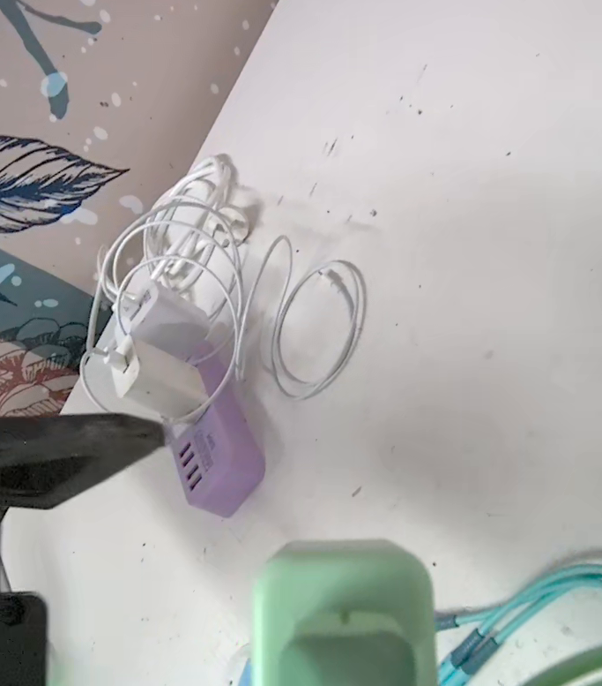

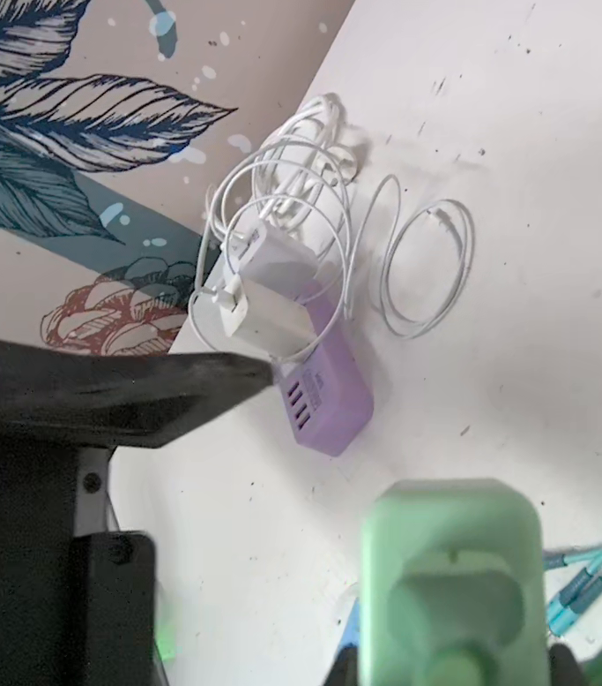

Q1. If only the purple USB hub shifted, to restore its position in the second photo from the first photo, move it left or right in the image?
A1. right

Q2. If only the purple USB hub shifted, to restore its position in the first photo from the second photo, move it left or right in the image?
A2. left

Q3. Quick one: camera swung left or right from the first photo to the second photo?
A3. left

